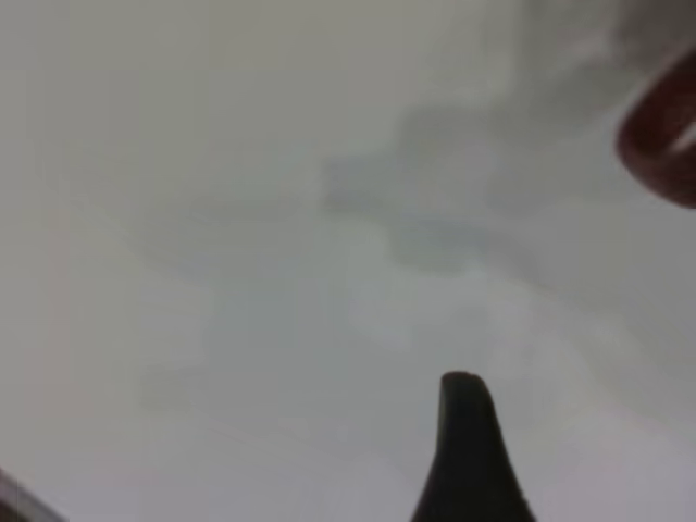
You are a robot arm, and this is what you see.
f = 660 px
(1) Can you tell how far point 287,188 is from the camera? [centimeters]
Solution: Around 26.9 centimeters.
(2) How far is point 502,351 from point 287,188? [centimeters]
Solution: Around 11.2 centimeters.
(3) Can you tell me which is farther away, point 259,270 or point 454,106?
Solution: Point 259,270.
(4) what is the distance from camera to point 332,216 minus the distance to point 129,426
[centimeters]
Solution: Around -8.7 centimeters.
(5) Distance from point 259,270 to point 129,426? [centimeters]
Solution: Around 13.2 centimeters.
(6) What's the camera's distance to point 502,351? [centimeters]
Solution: Around 27.8 centimeters.
